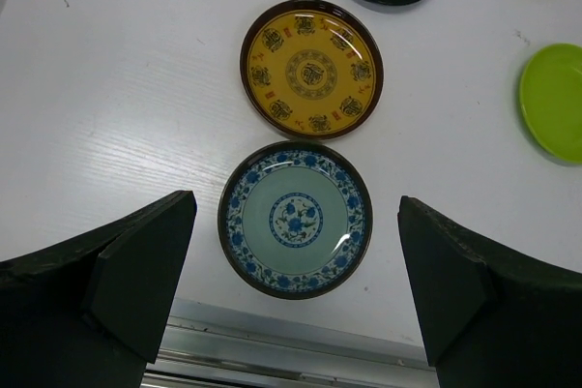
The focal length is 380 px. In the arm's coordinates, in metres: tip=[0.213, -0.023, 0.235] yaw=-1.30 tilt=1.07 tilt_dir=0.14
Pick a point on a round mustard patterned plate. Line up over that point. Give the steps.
Round mustard patterned plate: pixel (311, 68)
Where the gripper would land: (248, 216)
Gap right in the picture ≈ 0.060 m
Gap up in the picture ≈ 0.156 m
Picture right, in the arm's axes = (cos(yaw), sin(yaw)) = (cos(-1.30), sin(-1.30)) = (0.267, -0.964)
Picture up, in the arm's axes = (-sin(yaw), cos(yaw)) = (0.964, 0.267)
Move = gap right · picture right + gap up · picture up = 0.060 · (0.267, -0.964) + 0.156 · (0.964, 0.267) = (0.166, -0.016) m
New position = tip + move = (0.213, -0.023) + (0.166, -0.016) = (0.379, -0.039) m
Distance to move = √(0.166² + (-0.016)²) = 0.167 m
Already lined up (within 0.02 m)? 0.167 ≥ 0.02, so no
